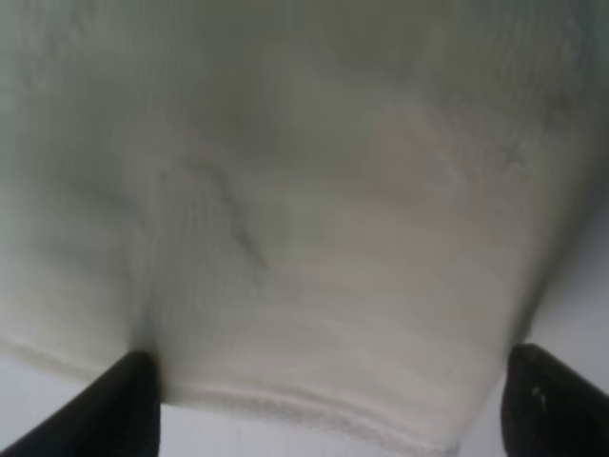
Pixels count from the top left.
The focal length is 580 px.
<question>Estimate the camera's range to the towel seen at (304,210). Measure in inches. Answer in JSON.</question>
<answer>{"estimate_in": 4.4}</answer>
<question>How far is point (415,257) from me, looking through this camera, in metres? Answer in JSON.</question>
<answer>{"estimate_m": 0.117}</answer>
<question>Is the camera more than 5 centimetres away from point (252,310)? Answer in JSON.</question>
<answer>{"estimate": true}</answer>
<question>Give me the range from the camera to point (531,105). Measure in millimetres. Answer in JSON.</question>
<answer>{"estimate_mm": 104}</answer>
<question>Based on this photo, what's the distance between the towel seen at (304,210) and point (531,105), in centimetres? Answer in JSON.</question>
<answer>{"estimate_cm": 4.5}</answer>
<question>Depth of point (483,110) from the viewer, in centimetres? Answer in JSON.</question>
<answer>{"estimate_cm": 10.5}</answer>
